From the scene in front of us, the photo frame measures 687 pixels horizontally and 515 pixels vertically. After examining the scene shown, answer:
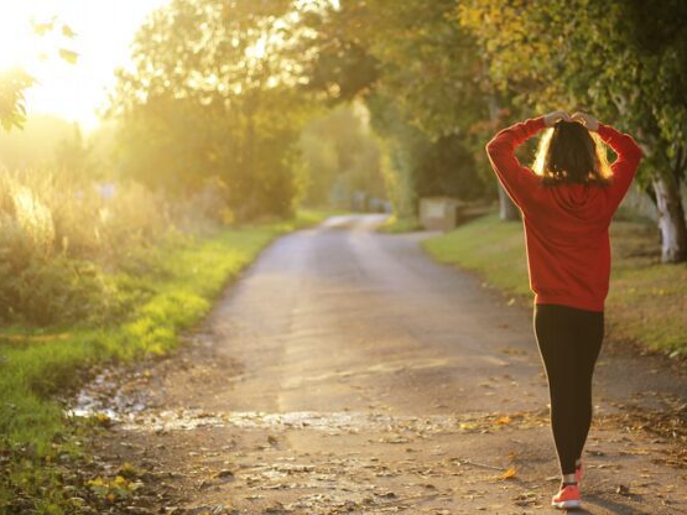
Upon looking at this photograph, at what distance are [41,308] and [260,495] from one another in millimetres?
8371

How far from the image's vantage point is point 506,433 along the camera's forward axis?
7.99 meters

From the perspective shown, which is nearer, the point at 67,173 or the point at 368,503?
the point at 368,503

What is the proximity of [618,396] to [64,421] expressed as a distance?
16.1 feet

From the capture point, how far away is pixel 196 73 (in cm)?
4782

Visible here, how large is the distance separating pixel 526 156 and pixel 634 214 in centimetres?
658

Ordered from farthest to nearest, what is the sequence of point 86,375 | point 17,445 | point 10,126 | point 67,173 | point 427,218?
1. point 427,218
2. point 67,173
3. point 86,375
4. point 17,445
5. point 10,126

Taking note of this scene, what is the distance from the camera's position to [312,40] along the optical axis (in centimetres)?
2956

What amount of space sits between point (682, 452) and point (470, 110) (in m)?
24.1

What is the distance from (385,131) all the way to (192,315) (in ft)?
110

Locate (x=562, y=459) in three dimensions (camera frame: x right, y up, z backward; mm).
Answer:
(1222, -1131, -5947)

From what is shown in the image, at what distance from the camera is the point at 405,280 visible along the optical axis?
22.8 meters

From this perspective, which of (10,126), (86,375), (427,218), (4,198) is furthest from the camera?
(427,218)

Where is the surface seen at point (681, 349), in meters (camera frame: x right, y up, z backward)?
(3.78, -1.03, -11.98)

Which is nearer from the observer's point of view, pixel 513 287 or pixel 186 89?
pixel 513 287

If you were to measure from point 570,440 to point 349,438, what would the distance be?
2.46 metres

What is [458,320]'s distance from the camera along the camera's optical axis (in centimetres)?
1585

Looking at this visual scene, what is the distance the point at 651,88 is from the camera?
15897 millimetres

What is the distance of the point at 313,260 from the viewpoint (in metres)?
29.9

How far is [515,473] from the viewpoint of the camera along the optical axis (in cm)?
670

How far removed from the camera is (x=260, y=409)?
9.71m

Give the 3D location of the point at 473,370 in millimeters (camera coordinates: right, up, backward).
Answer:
(1383, -1208, -11302)

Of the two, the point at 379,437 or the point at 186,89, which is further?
the point at 186,89
